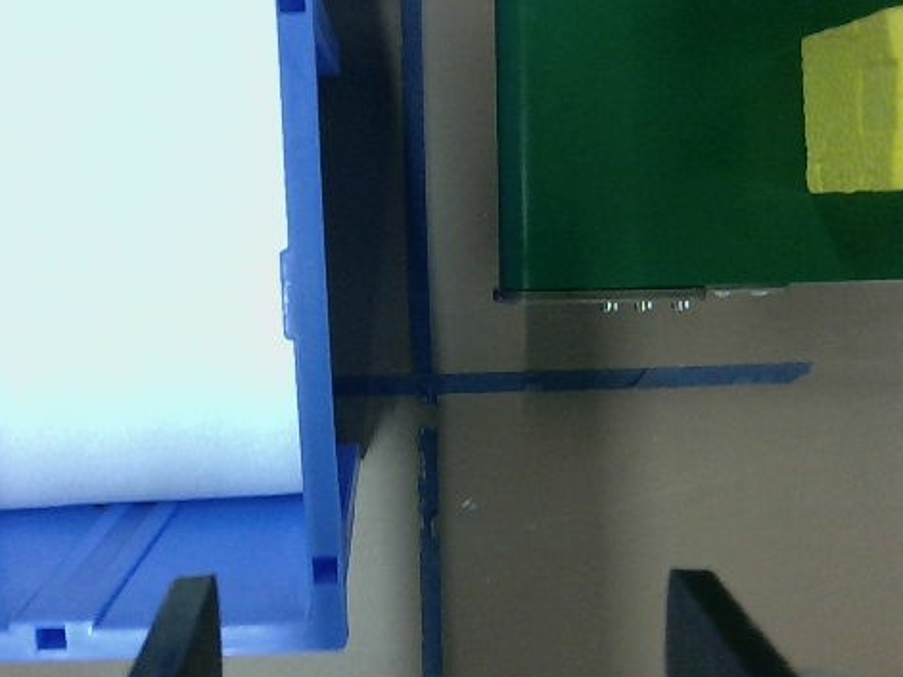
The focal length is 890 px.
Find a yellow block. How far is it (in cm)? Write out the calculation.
Location: (890, 77)
Endpoints: (888, 9), (896, 189)
Apparent size = sqrt((896 - 888)^2 + (189 - 9)^2) = 180 px
True size: about 5.9 cm
Distance = focal length * true size / apparent size = 890 * 5.9 / 180 = 29.2 cm
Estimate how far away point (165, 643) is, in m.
0.123
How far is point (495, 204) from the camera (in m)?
0.417
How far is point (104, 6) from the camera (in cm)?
38.2
